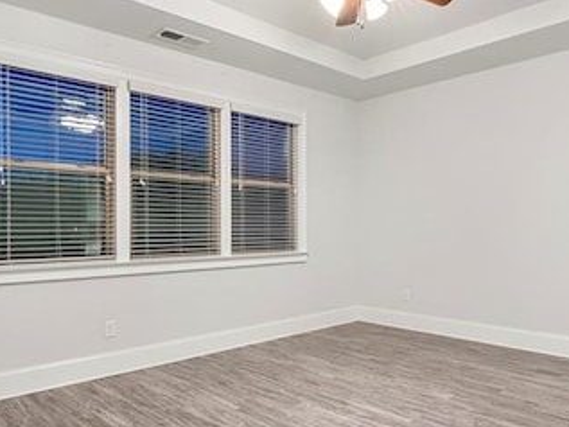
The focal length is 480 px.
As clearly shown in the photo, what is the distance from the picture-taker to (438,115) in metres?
5.10

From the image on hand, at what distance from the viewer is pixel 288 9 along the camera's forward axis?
3979 millimetres

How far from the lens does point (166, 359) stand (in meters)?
4.20

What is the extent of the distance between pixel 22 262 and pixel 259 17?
2.65m

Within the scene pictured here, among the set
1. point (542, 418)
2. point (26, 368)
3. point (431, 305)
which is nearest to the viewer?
point (542, 418)

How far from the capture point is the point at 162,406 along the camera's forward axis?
3.16 meters

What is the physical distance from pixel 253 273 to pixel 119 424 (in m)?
2.22

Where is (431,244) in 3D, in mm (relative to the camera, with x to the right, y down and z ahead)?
(1643, 355, 5102)

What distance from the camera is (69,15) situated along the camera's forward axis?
3.80m

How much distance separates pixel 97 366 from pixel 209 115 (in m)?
2.42

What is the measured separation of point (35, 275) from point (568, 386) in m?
3.93

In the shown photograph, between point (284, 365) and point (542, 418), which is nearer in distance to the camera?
point (542, 418)

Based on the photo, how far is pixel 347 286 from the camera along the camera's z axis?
5791 mm

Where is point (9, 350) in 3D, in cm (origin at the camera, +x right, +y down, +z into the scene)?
(-188, 97, 351)

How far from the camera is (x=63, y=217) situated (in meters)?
3.85

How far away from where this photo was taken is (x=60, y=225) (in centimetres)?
382

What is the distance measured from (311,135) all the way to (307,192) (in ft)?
2.19

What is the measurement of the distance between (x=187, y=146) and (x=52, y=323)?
6.13 feet

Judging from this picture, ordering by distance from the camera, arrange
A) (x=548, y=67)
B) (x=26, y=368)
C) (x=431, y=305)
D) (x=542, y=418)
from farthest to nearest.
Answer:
(x=431, y=305) → (x=548, y=67) → (x=26, y=368) → (x=542, y=418)

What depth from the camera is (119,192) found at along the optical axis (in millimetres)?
4087

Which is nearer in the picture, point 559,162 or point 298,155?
point 559,162

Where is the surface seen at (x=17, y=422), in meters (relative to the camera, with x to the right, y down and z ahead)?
(-1.57, 1.26, 2.99)

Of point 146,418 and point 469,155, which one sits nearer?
point 146,418
